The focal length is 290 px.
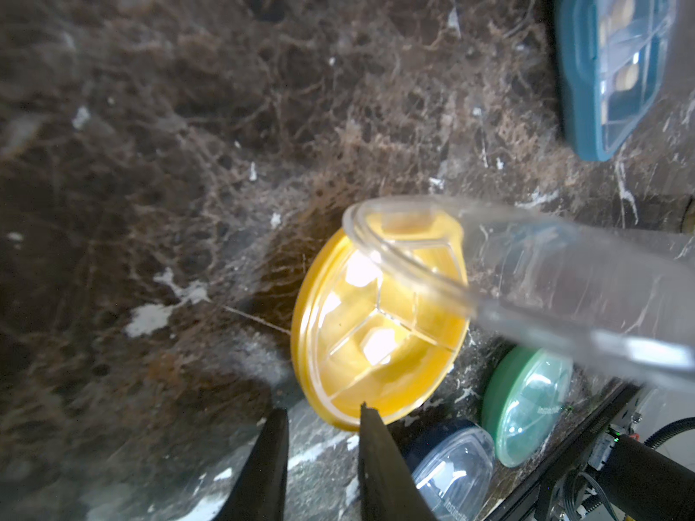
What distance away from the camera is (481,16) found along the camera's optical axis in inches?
4.36

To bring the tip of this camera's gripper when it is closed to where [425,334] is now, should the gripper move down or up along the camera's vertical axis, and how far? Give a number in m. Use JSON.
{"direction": "up", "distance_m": 0.023}

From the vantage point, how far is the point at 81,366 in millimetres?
64

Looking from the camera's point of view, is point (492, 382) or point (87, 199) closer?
point (87, 199)

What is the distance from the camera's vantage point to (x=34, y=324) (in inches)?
2.26

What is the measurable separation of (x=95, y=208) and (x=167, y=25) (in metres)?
0.040

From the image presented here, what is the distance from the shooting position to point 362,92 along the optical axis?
9.0 centimetres

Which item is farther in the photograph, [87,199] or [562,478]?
[562,478]

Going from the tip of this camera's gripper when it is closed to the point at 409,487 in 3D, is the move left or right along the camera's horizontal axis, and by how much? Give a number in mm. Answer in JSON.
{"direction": "right", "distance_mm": 22}

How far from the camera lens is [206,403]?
8.4 centimetres

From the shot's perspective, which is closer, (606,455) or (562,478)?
(562,478)

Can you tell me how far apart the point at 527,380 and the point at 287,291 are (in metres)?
0.145

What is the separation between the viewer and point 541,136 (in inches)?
5.94

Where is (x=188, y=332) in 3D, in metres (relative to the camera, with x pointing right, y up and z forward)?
(-0.044, -0.018, 0.076)

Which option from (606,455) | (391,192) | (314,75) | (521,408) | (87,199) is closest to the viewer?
(87,199)

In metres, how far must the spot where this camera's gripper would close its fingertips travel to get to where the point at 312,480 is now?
0.040

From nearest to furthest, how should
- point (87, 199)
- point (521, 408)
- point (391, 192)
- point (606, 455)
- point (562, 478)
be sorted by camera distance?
1. point (87, 199)
2. point (391, 192)
3. point (521, 408)
4. point (562, 478)
5. point (606, 455)

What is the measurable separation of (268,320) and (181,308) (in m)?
0.025

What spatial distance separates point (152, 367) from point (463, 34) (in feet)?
0.465

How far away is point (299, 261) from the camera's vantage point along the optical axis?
91 mm

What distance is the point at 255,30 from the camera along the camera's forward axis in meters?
0.070

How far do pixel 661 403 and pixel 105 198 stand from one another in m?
0.633

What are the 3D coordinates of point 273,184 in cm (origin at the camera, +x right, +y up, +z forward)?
(-2.1, 2.0, 8.1)

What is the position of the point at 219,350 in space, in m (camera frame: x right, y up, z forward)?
(-0.038, -0.025, 0.082)

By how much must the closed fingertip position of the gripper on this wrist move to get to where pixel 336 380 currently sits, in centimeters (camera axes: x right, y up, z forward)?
(0.4, 1.2, 0.6)

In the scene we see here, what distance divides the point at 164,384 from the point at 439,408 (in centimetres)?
13.4

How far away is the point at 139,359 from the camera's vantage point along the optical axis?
0.071 meters
